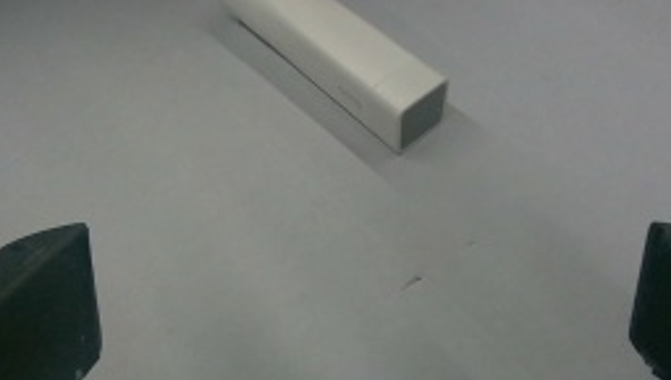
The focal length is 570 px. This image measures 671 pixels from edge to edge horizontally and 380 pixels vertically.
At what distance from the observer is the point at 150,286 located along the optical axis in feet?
0.50

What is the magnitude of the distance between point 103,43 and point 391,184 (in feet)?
0.42

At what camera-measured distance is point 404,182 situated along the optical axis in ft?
0.54

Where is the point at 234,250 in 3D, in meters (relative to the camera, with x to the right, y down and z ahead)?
(-0.028, 0.017, 0.157)

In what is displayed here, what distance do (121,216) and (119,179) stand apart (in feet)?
0.05

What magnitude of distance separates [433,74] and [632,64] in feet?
0.23

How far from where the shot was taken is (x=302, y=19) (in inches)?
6.91

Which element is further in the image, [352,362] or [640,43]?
[640,43]

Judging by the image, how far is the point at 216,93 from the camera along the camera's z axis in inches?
7.58

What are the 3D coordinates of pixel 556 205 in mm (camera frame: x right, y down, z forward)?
(60, 4, 156)

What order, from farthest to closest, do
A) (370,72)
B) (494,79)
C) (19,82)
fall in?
(19,82), (494,79), (370,72)

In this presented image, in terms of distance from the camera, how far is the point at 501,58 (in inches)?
7.43

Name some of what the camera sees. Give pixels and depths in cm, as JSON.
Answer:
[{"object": "white tube", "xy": [328, 43], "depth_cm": 16.9}]

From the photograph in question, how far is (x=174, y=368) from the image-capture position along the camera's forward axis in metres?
0.14

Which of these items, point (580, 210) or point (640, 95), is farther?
point (640, 95)

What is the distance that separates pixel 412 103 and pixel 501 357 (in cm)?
6.9

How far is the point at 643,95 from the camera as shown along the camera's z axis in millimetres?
175

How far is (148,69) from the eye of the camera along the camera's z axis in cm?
20.3
